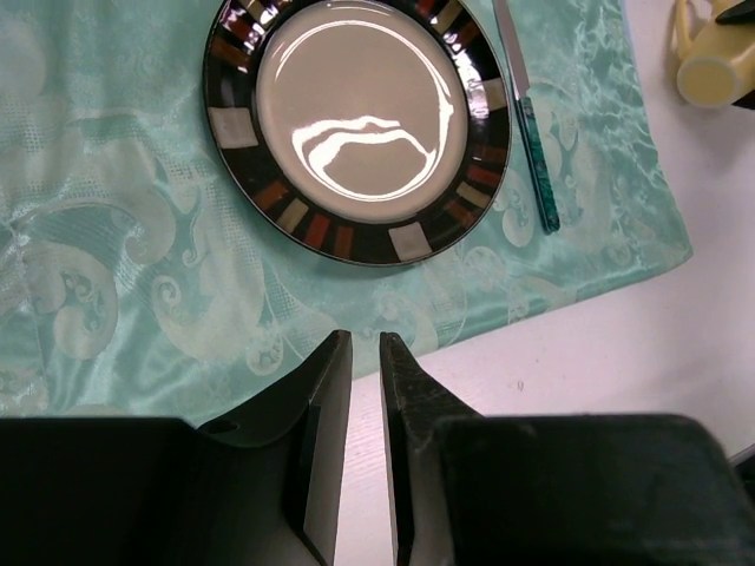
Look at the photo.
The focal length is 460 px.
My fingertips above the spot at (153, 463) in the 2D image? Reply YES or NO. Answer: YES.
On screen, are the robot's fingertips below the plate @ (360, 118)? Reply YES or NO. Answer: YES.
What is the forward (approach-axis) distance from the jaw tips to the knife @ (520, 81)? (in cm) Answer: Estimated 29.6cm.
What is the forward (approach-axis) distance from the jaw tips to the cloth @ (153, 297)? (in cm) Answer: Estimated 8.9cm.
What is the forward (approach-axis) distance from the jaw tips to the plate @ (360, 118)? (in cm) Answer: Estimated 21.9cm.
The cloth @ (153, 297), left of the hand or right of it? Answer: Looks like left.
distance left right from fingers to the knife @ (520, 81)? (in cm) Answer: About 12.4cm to the right, I think.
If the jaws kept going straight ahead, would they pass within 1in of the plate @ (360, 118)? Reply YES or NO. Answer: NO
